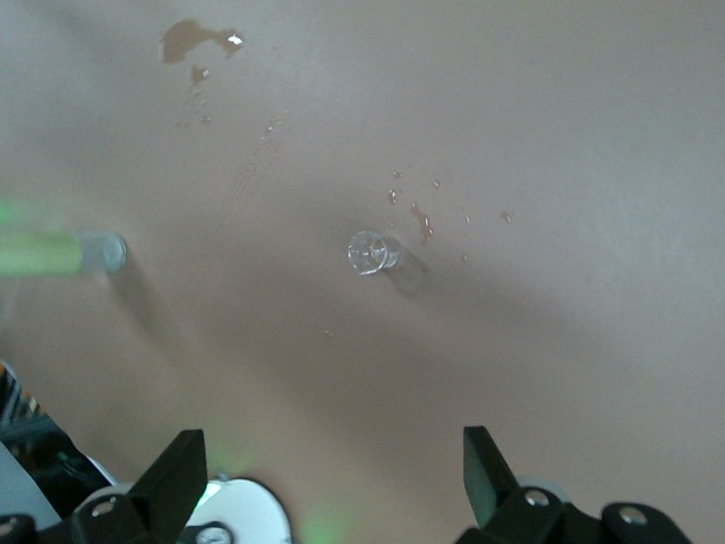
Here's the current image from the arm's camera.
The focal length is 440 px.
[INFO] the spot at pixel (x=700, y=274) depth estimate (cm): 45.3
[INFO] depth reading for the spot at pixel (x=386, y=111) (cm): 57.0
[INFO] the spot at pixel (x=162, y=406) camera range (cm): 77.2
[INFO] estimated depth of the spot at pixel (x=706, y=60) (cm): 43.8
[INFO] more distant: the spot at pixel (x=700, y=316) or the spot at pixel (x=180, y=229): spot at pixel (x=180, y=229)
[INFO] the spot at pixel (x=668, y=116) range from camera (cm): 45.3
